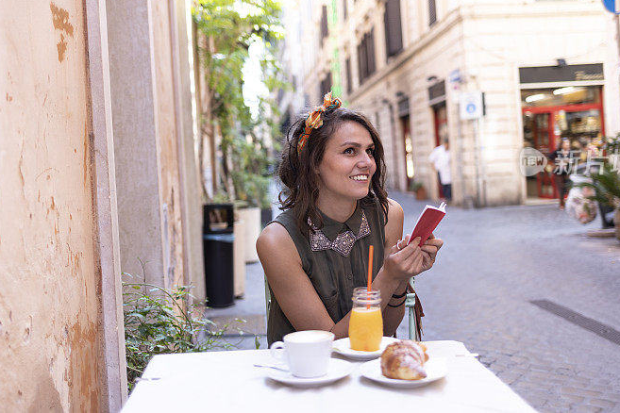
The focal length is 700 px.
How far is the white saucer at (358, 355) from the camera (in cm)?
188.7
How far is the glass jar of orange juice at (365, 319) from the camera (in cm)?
189.6
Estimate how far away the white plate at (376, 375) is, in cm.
166.0
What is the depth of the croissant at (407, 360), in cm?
163.9
